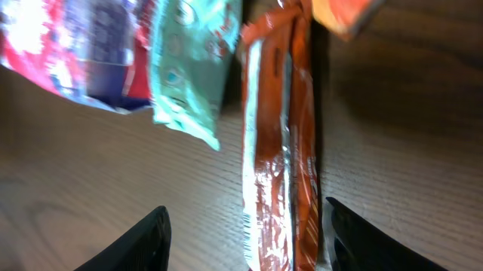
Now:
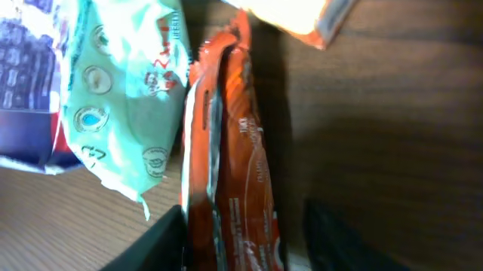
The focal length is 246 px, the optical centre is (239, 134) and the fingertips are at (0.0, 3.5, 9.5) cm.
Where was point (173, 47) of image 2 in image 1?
[230, 22]
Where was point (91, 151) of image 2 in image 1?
[177, 101]
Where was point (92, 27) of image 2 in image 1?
[173, 2]
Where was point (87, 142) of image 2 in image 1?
[172, 94]
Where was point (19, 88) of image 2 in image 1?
[107, 45]
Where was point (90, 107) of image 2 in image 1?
[171, 67]
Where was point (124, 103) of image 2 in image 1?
[190, 65]
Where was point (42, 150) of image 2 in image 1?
[117, 95]
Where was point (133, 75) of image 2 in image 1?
[198, 43]
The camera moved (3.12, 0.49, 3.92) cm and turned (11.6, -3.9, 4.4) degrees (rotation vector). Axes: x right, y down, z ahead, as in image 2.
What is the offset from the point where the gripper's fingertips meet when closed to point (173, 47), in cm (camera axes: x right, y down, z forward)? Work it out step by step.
In image 1: (230, 22)
Lens distortion: small
With the camera's turn undone = (230, 22) rotated by (-11.6, 3.9, -4.4) degrees = (241, 78)
Disparity in x = 241 - 173 = 68 px
Pixels from centre = 241 - 239 = 2 px
Depth = (focal length * move right - pixels from centre * move ahead) / disparity = (246 * 3.12 - 2 * 3.92) / 68 = (767.52 - 7.84) / 68 = 759.68 / 68 = 11.2 cm
Right of the camera = (x - centre x) * depth / focal length = (173 - 239) * 11.2 / 246 = -3.0 cm
Down from the camera = (y - centre y) * depth / focal length = (47 - 134) * 11.2 / 246 = -4.0 cm
Offset = (right, down, depth) - fingertips = (-3.0, -4.0, 11.2) - (0.0, 3.5, 9.5) = (-3.0, -7.5, 1.7) cm
If I closed now, would that point be between the fingertips? no
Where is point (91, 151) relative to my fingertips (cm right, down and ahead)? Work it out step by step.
In image 1: (177, 101)
Lens distortion: small
With the camera's turn undone = (177, 101) rotated by (-11.6, 3.9, -4.4) degrees = (194, 155)
Disparity in x = 194 - 91 = 103 px
Pixels from centre = 194 - 239 = -45 px
Depth = (focal length * move right - pixels from centre * move ahead) / disparity = (246 * 3.12 - (-45) * 3.92) / 103 = (767.52 - (-176.4)) / 103 = 943.92 / 103 = 9.2 cm
Right of the camera = (x - centre x) * depth / focal length = (91 - 239) * 9.2 / 246 = -5.5 cm
Down from the camera = (y - centre y) * depth / focal length = (151 - 134) * 9.2 / 246 = 0.6 cm
Offset = (right, down, depth) - fingertips = (-5.5, 0.6, 9.2) - (0.0, 3.5, 9.5) = (-5.5, -2.9, -0.3) cm
If I closed now, would that point be between the fingertips? no
